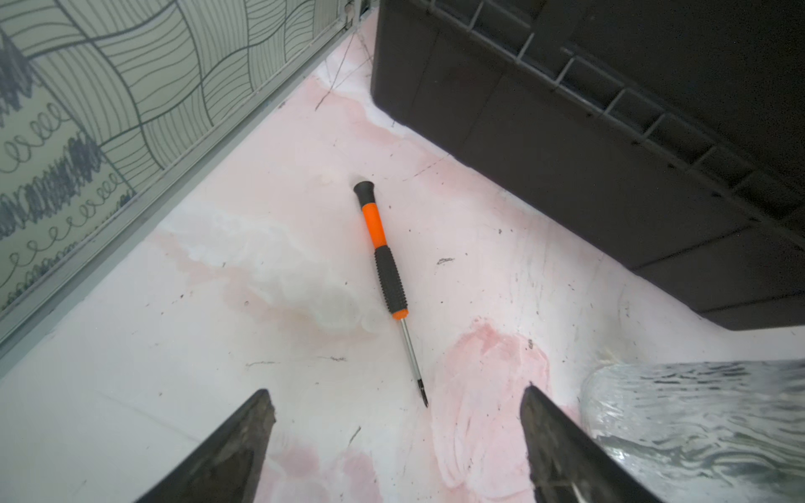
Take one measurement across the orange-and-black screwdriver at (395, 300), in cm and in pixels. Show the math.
Actual span ≈ 14.5 cm
Opposite edges: (361, 181), (425, 405)
Span in the image = √((425 - 361)² + (405 - 181)²) = 233 px
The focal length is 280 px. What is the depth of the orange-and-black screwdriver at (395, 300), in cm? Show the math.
Depth = focal length · actual span / span in the image = 280 · 14.5 / 233 = 17.4 cm
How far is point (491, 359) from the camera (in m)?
0.192
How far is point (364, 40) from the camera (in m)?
0.298
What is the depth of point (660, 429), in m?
0.149
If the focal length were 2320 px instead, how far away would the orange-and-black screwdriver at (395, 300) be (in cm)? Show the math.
Depth = focal length · actual span / span in the image = 2320 · 14.5 / 233 = 144.4 cm
